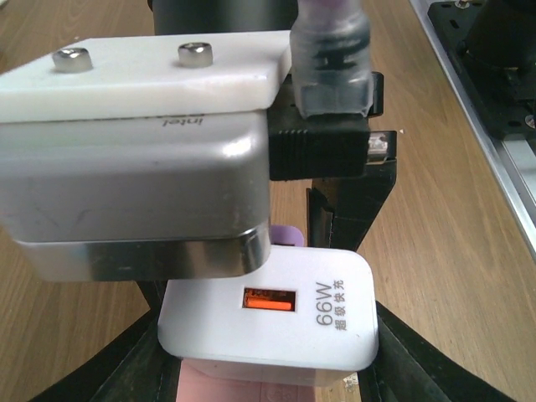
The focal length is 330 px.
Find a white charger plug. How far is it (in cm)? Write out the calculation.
Location: (295, 322)
Opposite edges: (162, 307), (376, 320)
Apparent size = sqrt((376 - 162)^2 + (320 - 307)^2) = 214 px
Real size ≈ 5.1 cm
Depth = focal length * real size / apparent size = 330 * 5.1 / 214 = 7.9 cm
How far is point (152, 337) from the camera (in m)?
0.071
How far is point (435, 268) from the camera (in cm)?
22.4
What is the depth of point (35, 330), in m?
0.210
